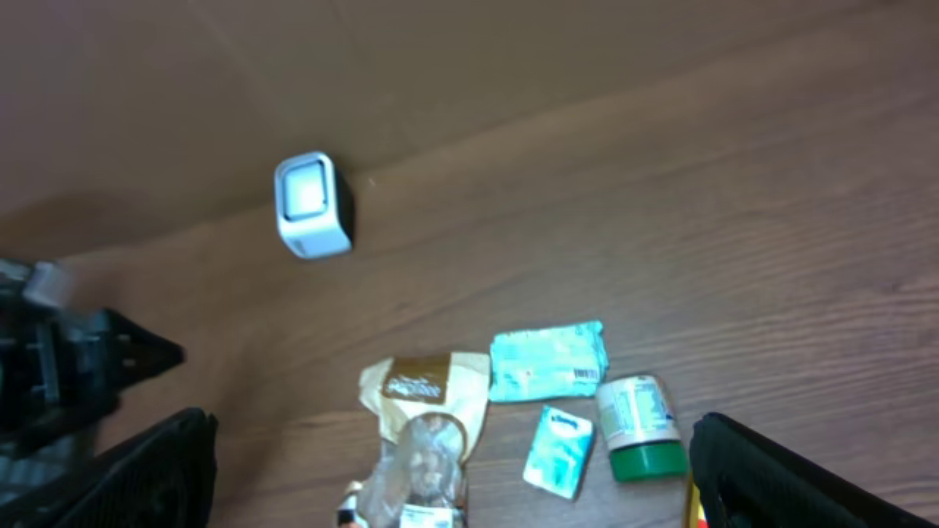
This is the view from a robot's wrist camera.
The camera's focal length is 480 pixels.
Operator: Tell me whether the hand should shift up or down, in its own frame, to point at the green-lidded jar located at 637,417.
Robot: Down
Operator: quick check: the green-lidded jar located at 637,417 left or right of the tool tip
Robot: Right
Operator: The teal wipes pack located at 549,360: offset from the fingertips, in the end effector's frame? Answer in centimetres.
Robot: Right by 8.6cm, down by 23.2cm and forward by 34.3cm
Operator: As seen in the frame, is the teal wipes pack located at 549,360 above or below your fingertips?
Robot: Above
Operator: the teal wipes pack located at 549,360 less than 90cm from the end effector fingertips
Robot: Yes
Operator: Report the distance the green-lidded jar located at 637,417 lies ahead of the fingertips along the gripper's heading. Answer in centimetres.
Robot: 24.8cm
